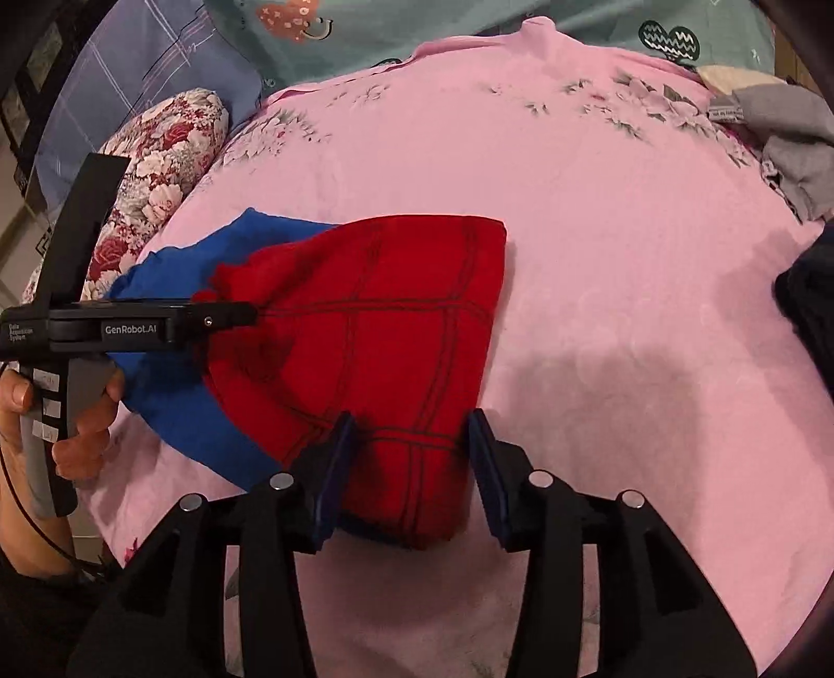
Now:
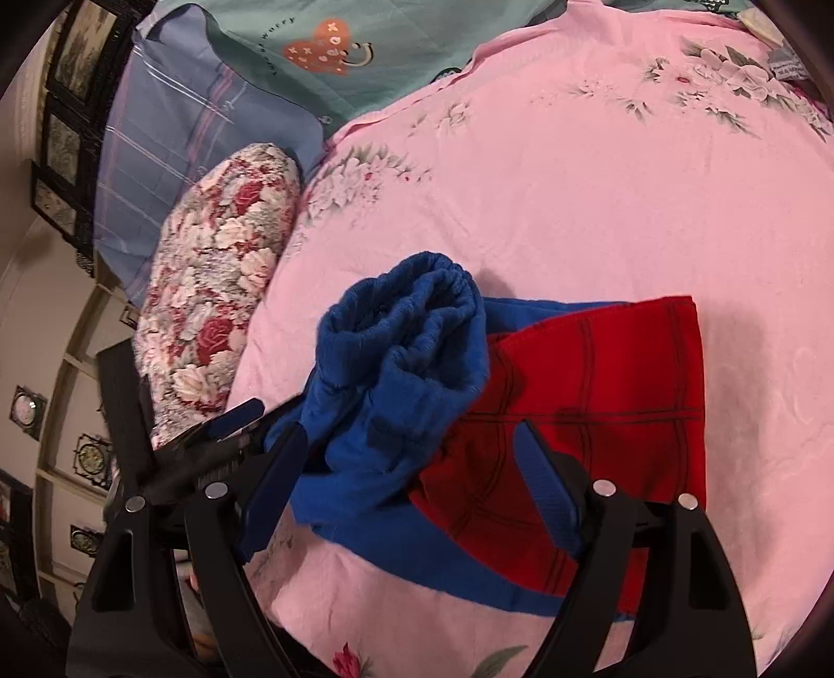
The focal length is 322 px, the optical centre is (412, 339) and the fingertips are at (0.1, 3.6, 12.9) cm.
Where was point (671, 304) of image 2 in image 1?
[473, 220]
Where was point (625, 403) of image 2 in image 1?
[398, 291]
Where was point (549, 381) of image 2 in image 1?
[333, 272]
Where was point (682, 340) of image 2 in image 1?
[475, 248]
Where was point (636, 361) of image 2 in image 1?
[418, 258]
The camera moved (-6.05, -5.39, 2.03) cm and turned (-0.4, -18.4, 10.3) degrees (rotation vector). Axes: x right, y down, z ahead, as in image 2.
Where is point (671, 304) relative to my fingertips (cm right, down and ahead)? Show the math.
Same point in image 1: (473, 220)
Lens distortion: large, but it mostly cancels out here
With the camera's turn undone = (473, 220) rotated by (0.4, 18.4, -10.3) degrees = (564, 184)
Disparity in y = 184 - 304 = -120 px
Pixels from centre = 184 - 339 = -155 px
Depth = (focal length * move down - pixels from centre * move ahead) / disparity = (322 * (-5.39) - (-155) * 2.03) / (-120) = (-1735.58 - (-314.65)) / (-120) = -1420.93 / (-120) = 11.8 cm
Right of the camera ≈ 12.6 cm
Down from the camera ≈ -1.7 cm
From the fingertips = (right, down, depth) - fingertips = (12.6, -1.7, 11.8) - (0.1, 3.6, 12.9) = (12.5, -5.3, -1.1) cm
Between the fingers? no
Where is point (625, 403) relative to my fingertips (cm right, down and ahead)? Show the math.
Same point in image 1: (398, 291)
Lens distortion: too large to triangulate
Estimated depth ≈ 12.2 cm
Right of the camera ≈ 9.8 cm
Down from the camera ≈ 2.9 cm
From the fingertips = (right, down, depth) - fingertips = (9.8, 2.9, 12.2) - (0.1, 3.6, 12.9) = (9.7, -0.7, -0.7) cm
Between the fingers? no
